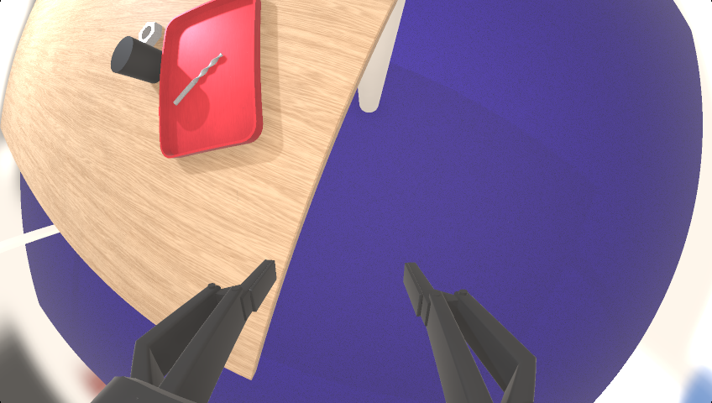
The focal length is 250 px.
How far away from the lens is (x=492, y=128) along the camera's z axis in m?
1.110

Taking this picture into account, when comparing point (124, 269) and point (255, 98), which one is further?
point (124, 269)

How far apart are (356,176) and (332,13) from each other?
926mm

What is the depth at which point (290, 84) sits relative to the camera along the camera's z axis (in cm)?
27.4

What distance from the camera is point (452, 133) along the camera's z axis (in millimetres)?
1124

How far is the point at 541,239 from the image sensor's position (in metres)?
1.193

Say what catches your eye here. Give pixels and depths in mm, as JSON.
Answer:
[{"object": "nut", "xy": [153, 35], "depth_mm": 245}, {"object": "tray", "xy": [222, 85], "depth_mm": 272}, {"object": "cylinder", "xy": [137, 60], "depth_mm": 207}]

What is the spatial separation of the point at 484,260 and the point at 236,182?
1295 millimetres

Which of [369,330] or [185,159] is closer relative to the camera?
[185,159]

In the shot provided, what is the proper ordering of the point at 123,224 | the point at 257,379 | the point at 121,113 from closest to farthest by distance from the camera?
the point at 121,113
the point at 123,224
the point at 257,379

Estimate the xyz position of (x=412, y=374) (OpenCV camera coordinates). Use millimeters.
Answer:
(369, 1124, 1362)

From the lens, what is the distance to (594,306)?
4.154 feet

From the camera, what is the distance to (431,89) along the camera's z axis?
3.590 ft

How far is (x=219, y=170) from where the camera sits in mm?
293

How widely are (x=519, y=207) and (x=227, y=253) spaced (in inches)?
53.42

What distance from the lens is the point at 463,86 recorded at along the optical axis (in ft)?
3.556

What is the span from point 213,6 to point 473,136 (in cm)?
117.3

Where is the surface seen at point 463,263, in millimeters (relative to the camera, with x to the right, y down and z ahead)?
(562, 324, 1226)
